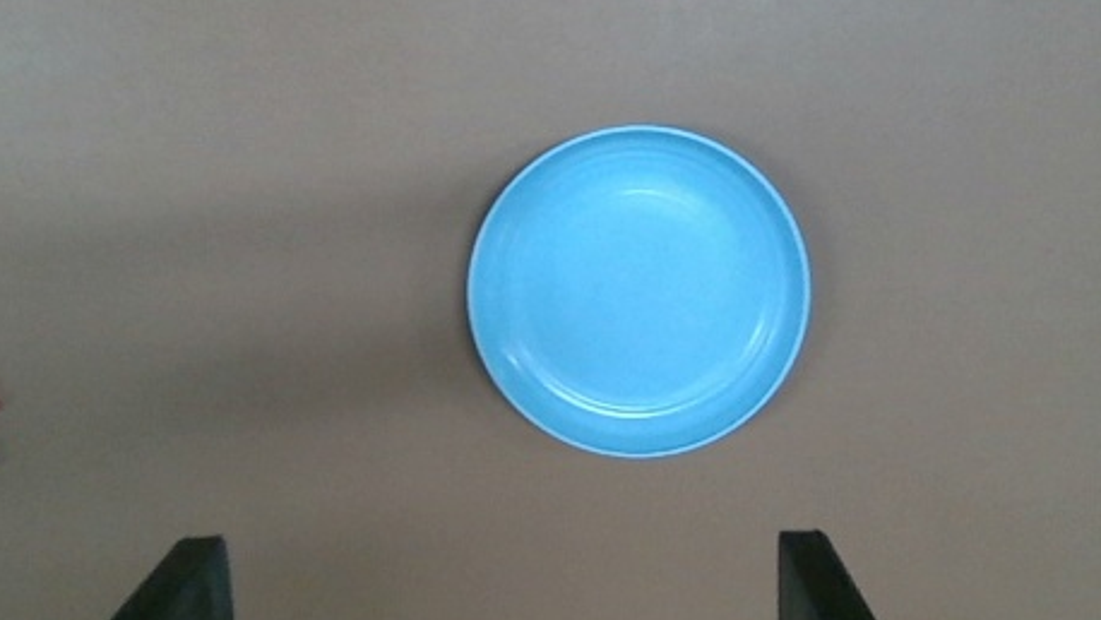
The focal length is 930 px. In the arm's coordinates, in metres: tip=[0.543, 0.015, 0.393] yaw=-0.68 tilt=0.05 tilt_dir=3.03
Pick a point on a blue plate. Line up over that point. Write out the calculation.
Blue plate: at (638, 294)
Where the gripper would land: (571, 214)
Offset right in the image ≈ 0.040 m
Offset up in the image ≈ -0.049 m
Image right, in the arm's axes = (cos(yaw), sin(yaw)) = (cos(-0.68), sin(-0.68)) = (0.778, -0.629)
Image up, in the arm's axes = (-sin(yaw), cos(yaw)) = (0.629, 0.778)
Move = offset right * image right + offset up * image up = 0.040 * (0.778, -0.629) + (-0.049) * (0.629, 0.778) = (0.000, -0.063) m
New position = tip + move = (0.543, 0.015) + (0.000, -0.063) = (0.543, -0.048) m
Distance to move = sqrt(0.000^2 + (-0.063)^2) = 0.063 m
Lined up before the move (within 0.02 m)? 0.063 >= 0.02, so no
